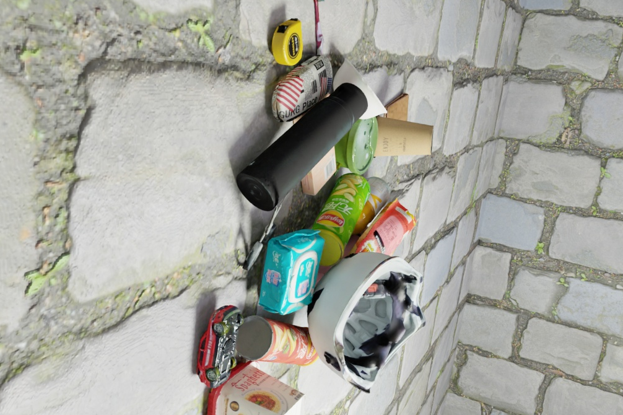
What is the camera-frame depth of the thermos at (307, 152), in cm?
85.1
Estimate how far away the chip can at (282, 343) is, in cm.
96.3
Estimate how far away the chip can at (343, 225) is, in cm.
102.2
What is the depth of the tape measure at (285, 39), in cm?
80.3
